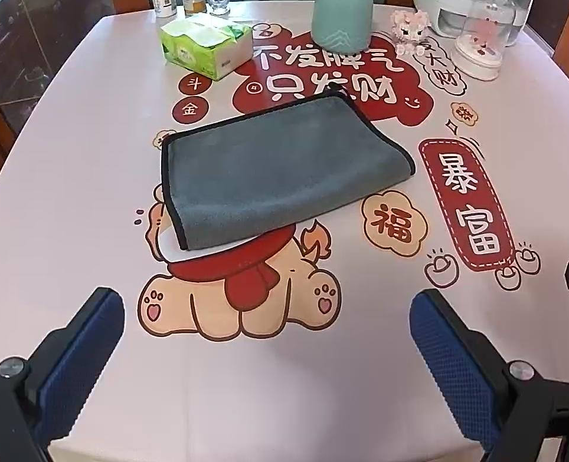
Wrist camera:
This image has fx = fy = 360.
**Work out how far the towel at (283, 170) is from the point at (501, 408). Reply in plain English.**
Around 39.6 cm.

**So how far away from us is the tissue box at (206, 49) in this picture? Reply in plain English.**
Approximately 50.0 cm.

**Work out whether the point at (494, 207) or the point at (128, 48) is the more distant one. Reply in plain English.**
The more distant is the point at (128, 48).

**Check the photo: how much farther is the point at (281, 194) than the point at (501, 408)? Reply in plain English.**
Looks like 35.5 cm.

**Looking at this photo, what's the depth of the towel at (283, 170)? Reply in plain English.**
44.0 cm, roughly.

